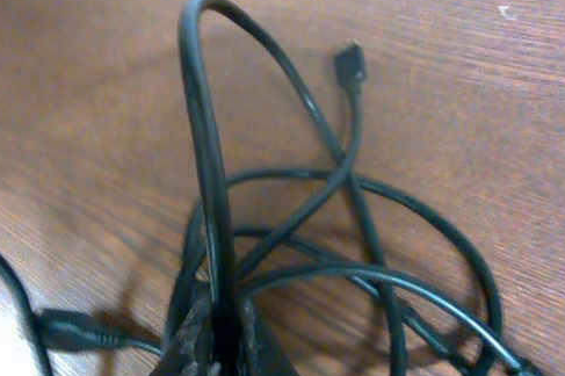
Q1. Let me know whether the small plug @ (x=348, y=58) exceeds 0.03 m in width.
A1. no

